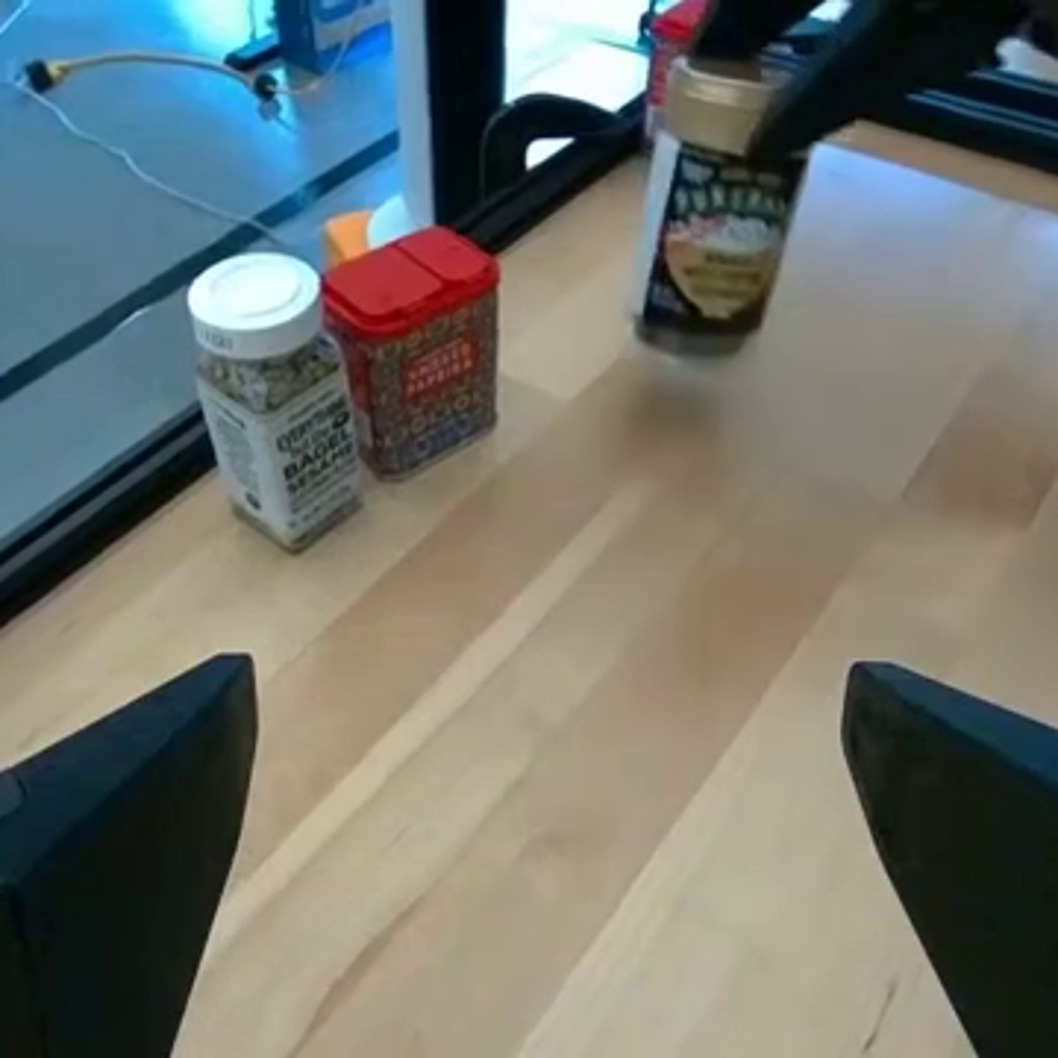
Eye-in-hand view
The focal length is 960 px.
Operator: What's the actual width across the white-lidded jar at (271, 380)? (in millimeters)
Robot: 52 mm.
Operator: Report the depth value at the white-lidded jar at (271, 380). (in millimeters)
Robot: 324 mm.
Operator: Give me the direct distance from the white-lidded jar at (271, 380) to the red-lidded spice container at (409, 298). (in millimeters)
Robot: 68 mm.
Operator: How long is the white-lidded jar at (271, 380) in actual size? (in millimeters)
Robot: 113 mm.
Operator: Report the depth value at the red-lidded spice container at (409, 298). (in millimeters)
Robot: 359 mm.
